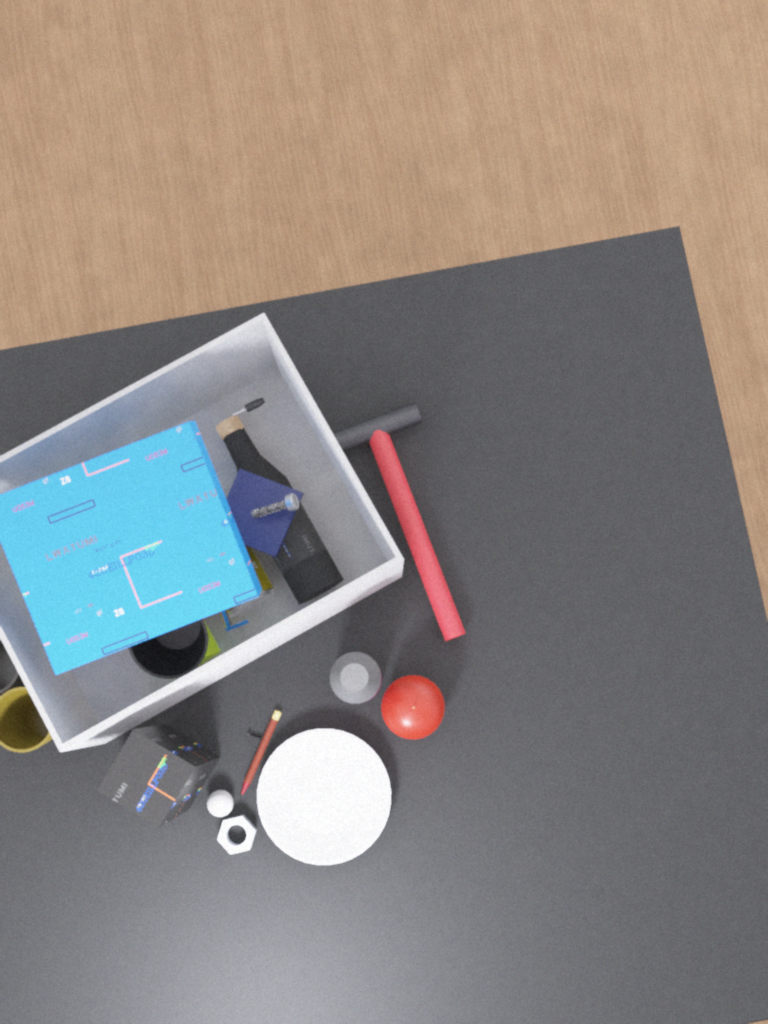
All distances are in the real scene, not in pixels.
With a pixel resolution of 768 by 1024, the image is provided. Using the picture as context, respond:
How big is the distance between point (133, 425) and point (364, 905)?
613mm

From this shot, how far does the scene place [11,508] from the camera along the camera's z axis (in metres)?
1.39

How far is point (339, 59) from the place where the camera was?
2639mm

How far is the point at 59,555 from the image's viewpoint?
139.8cm

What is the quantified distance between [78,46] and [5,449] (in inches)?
51.29

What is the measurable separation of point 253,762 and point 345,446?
0.39 metres

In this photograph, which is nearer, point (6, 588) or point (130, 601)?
point (130, 601)

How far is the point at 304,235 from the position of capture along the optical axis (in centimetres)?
259.4

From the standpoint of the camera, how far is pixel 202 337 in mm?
1663

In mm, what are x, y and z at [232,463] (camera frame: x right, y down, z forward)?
(-182, -58, 1640)

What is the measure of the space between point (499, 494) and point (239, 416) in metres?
0.33

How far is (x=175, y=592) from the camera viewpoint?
1.41 m

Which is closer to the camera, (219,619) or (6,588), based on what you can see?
(6,588)

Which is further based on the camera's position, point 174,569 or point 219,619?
point 219,619

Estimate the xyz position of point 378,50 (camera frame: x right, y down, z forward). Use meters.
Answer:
(-0.011, -0.893, 2.641)

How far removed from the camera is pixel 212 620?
161.6cm

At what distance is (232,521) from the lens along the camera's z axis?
4.703ft

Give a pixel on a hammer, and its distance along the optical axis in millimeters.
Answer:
[405, 504], 1610 millimeters

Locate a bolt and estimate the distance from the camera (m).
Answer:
(276, 507), 1.539 m
